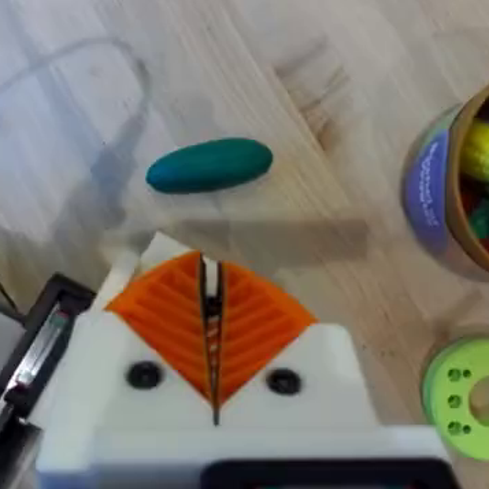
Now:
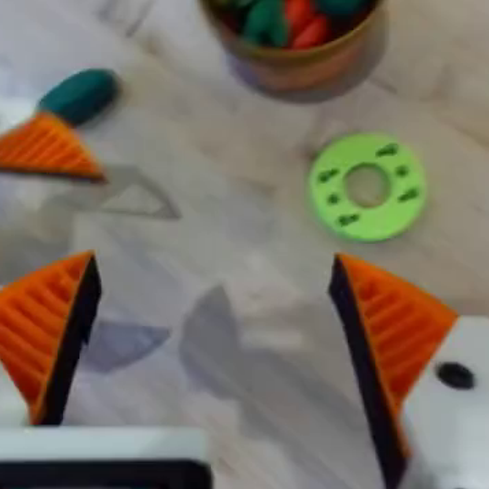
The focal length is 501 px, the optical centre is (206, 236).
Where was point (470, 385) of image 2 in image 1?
on the gripper
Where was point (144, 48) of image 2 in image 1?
[313, 133]
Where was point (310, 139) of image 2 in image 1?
[450, 315]
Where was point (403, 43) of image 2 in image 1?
out of view
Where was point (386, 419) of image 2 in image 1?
on the gripper
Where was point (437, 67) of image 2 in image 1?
out of view
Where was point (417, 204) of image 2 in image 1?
out of view
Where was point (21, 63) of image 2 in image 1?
[163, 83]
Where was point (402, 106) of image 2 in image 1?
out of view
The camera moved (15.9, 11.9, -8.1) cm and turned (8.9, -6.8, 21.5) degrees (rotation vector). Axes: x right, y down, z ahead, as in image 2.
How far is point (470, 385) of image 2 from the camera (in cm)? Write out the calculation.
Match in image 1: it moves with the camera, so can't triangulate
Depth by eye ≈ 11.7 cm
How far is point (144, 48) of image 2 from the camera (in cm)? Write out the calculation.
Match in image 1: (313, 133)
Lens distortion: small
Without the rotation = (313, 133) rotated by (-8.9, 6.8, -21.5) degrees = (341, 166)
Parallax in x = 341 - 144 = 197 px
Pixels from centre = 341 - 206 = 135 px
Depth = (focal length * move right - pixels from centre * move ahead) / parallax = (501 * 15.9 - 135 * (-8.1)) / 197 = (7965.9 - (-1093.5)) / 197 = 9059.4 / 197 = 46.0 cm
